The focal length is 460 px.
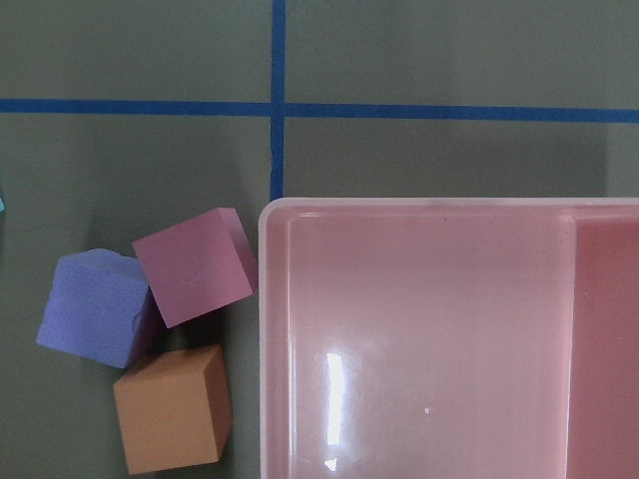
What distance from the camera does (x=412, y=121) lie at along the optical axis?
1.122ft

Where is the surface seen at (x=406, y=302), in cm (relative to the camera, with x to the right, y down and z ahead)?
(6.6, 4.9, 34.9)

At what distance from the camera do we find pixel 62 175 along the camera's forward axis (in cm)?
33.9

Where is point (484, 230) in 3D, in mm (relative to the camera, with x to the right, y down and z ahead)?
(124, -6, 346)

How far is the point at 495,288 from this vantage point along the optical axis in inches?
13.76

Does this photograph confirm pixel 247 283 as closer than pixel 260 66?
Yes

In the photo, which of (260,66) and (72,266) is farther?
(260,66)

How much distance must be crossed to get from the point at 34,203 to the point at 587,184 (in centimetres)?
41.4

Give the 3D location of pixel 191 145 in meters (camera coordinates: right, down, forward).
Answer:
(-0.095, -0.068, 0.339)

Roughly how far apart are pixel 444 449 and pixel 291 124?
0.275m

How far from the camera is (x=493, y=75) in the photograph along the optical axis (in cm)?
34.1

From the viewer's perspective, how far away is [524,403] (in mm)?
355

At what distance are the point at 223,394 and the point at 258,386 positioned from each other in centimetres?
3.0

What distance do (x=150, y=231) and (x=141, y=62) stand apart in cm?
12.3

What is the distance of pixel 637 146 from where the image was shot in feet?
1.139

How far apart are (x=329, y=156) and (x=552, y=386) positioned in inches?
9.71

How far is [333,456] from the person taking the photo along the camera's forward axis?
355 millimetres

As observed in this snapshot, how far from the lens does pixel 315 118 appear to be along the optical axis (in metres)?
0.340

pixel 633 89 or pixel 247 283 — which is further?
pixel 633 89

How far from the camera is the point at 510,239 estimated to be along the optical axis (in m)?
0.347

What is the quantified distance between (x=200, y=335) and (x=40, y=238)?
13.9 centimetres
